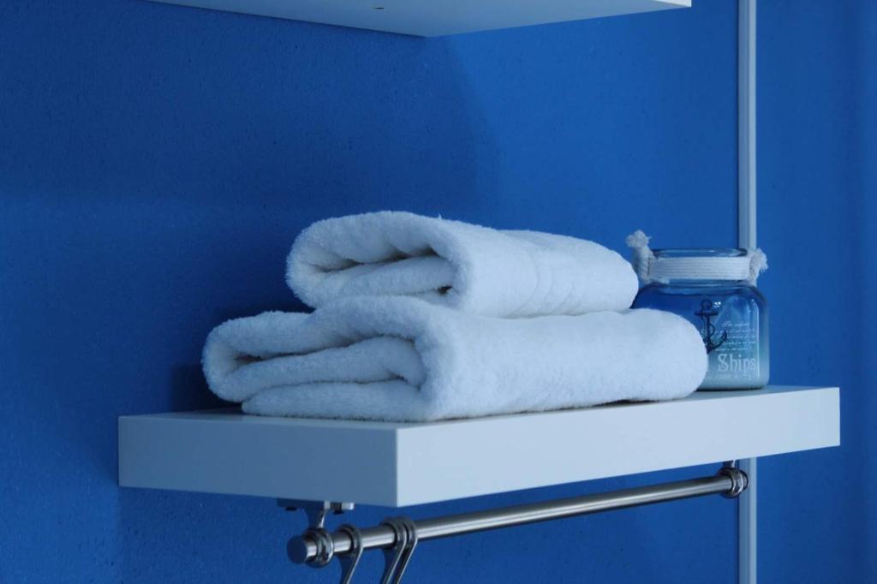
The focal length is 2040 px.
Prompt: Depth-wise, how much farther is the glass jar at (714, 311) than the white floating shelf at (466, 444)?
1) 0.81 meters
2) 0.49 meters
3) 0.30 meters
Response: 3

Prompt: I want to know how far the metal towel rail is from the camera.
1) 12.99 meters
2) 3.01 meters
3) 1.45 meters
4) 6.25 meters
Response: 3

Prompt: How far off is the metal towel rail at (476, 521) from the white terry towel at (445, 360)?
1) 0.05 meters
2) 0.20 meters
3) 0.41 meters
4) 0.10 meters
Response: 2

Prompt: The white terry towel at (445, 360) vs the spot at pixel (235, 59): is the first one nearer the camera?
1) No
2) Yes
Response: 2

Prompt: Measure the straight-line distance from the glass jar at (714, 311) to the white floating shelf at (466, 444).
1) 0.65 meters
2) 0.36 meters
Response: 2

